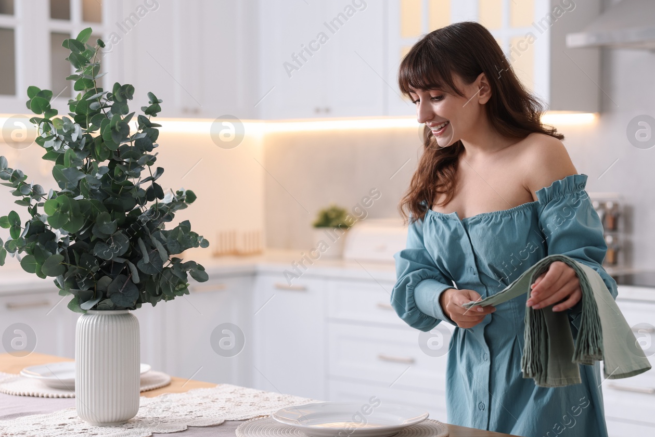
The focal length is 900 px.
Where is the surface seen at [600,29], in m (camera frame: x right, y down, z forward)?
(0.93, -0.64, 3.06)

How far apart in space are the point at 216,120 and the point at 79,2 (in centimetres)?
90

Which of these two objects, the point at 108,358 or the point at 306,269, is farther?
the point at 306,269

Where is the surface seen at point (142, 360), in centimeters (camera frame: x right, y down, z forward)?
(-76, 58, 365)

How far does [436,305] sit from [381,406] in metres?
0.32

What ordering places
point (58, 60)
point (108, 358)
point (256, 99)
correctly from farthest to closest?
point (256, 99), point (58, 60), point (108, 358)

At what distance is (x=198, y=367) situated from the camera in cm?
392

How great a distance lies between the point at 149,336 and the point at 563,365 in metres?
2.60

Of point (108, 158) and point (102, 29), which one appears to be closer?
point (108, 158)

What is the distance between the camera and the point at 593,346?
4.40ft

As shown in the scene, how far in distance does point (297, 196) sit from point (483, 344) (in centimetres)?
289

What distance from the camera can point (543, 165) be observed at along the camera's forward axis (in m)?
1.69

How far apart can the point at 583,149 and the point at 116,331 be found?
253cm

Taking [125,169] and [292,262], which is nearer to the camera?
[125,169]

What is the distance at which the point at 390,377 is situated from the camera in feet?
11.5

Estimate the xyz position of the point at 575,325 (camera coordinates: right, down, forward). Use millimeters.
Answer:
(411, 178, 1483)

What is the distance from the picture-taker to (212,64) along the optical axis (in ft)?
13.6

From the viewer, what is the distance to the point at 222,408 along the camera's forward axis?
1579 millimetres

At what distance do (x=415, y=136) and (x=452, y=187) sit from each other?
2231 millimetres

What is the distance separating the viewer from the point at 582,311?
54.0 inches

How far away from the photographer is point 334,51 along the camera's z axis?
399cm

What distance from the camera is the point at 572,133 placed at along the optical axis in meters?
3.56

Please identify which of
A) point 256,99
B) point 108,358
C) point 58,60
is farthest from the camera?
point 256,99
